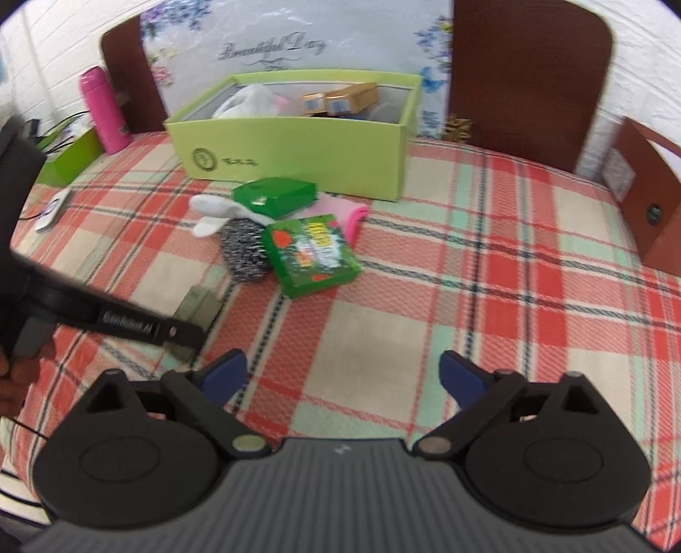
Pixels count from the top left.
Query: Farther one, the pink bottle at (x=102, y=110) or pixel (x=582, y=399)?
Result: The pink bottle at (x=102, y=110).
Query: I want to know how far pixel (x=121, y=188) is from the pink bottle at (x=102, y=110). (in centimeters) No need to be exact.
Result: 23 cm.
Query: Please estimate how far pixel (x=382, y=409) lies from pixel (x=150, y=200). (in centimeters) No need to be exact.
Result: 38 cm.
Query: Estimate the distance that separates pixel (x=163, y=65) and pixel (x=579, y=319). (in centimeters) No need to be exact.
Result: 68 cm.
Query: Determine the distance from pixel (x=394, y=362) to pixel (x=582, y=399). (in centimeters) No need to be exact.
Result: 15 cm.
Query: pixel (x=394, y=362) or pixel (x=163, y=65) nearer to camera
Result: Pixel (x=394, y=362).
